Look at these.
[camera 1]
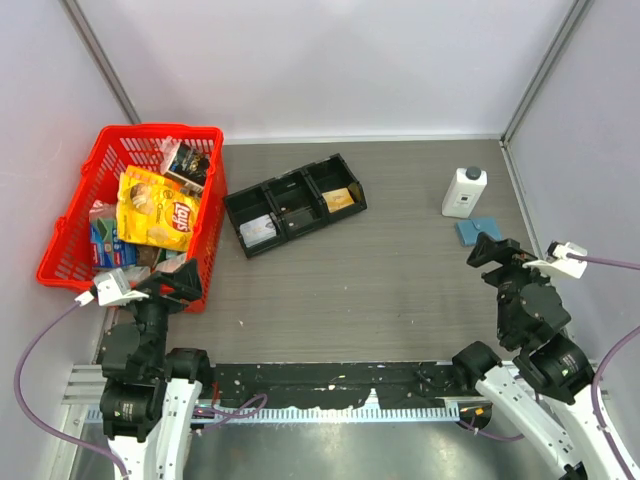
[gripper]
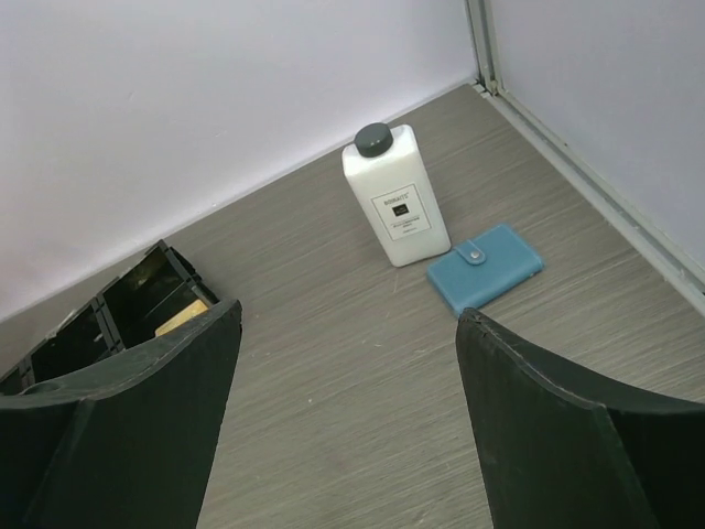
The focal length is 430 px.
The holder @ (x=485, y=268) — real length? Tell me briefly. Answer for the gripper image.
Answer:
It's 4.2 inches long.
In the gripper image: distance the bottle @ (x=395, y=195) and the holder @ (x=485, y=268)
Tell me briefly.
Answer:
I get 4.9 inches.
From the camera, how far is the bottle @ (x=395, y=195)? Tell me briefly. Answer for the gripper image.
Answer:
Maybe 17.0 inches.
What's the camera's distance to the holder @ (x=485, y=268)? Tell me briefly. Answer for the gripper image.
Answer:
It's about 18.0 inches away.
